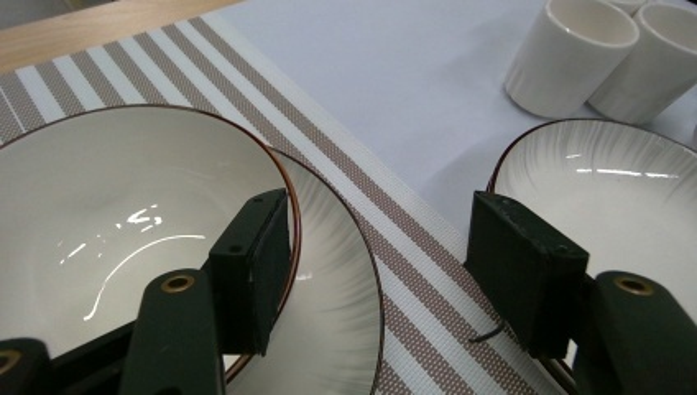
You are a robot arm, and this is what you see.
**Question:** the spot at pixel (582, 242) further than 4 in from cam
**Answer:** yep

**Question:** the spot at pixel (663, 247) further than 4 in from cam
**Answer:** yep

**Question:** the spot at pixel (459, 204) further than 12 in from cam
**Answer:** nope

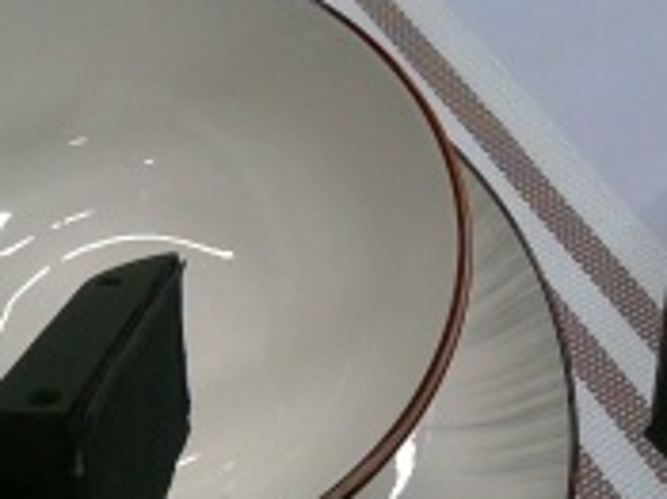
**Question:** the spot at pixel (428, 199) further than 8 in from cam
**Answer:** nope

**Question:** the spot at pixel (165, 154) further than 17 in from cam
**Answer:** nope

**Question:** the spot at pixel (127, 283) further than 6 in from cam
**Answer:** nope

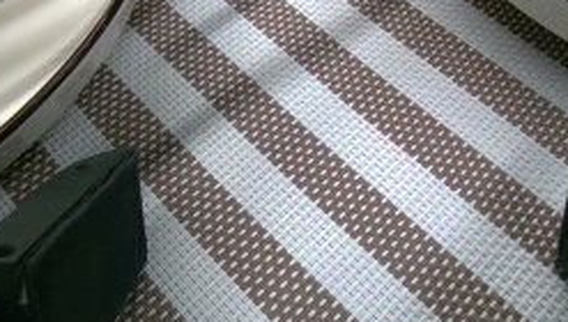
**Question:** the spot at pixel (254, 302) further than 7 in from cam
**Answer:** nope

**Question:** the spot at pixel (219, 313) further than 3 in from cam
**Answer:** yep

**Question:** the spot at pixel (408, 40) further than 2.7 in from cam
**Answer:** yep

